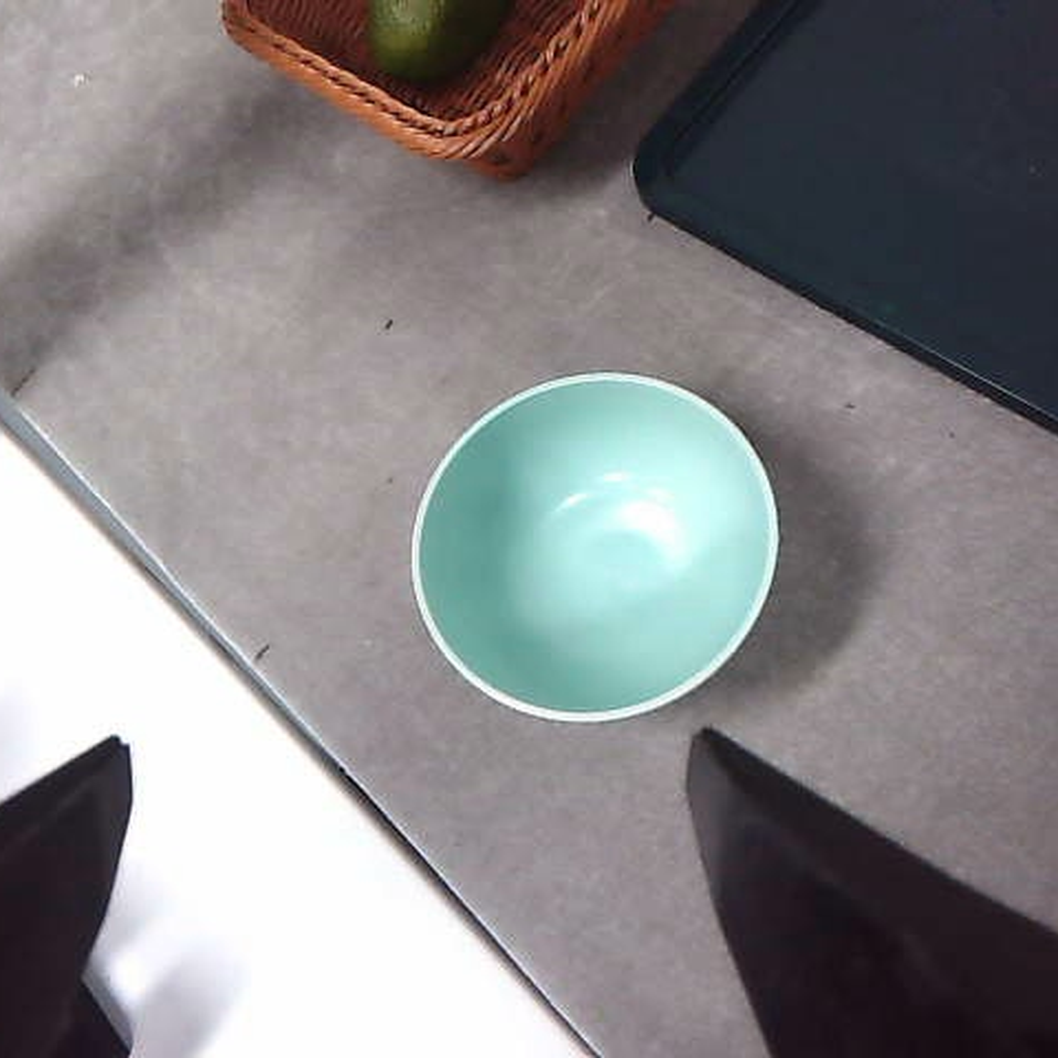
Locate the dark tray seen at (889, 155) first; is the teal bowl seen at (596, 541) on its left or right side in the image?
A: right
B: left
B
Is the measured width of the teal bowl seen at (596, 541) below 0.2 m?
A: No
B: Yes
B
